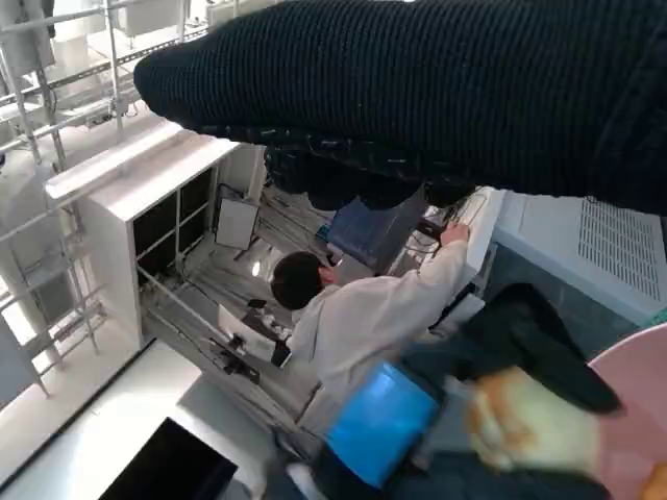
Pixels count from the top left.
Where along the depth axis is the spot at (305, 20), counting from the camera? 79 mm.
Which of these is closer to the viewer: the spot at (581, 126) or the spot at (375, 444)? The spot at (581, 126).
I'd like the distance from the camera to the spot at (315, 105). 81 mm.
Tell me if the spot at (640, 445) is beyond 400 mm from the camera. Nope.
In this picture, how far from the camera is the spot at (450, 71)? 72 mm.
